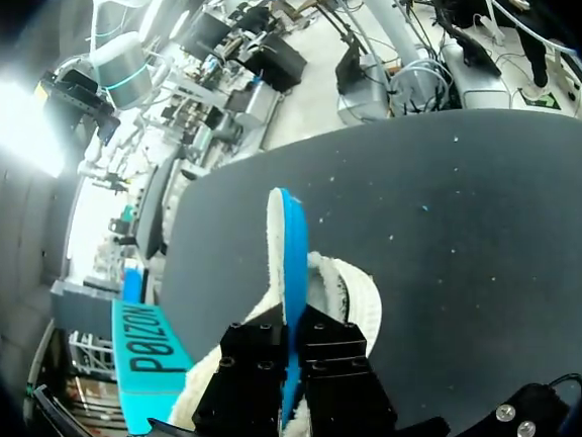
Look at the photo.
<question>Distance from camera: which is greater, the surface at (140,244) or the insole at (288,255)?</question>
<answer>surface at (140,244)</answer>
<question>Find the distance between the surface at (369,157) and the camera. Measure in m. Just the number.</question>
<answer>0.186</answer>
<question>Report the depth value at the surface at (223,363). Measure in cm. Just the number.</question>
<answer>6.6</answer>
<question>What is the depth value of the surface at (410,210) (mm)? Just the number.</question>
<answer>146</answer>
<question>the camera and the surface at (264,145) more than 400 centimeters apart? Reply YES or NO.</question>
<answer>NO.</answer>
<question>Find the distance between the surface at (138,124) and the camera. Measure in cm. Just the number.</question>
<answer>145.5</answer>
